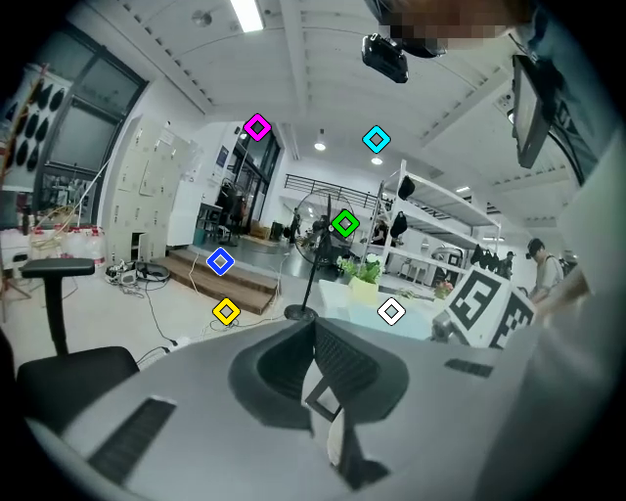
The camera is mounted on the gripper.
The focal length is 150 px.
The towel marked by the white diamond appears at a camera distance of 0.5 m.
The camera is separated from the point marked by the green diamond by 1.5 m.
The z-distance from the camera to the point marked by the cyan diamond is 1.9 m.
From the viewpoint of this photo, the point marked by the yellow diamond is 1.3 m away.
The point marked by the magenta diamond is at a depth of 4.1 m.
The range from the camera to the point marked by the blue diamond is 2.1 m.
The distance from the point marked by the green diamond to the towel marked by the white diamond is 1.2 m.
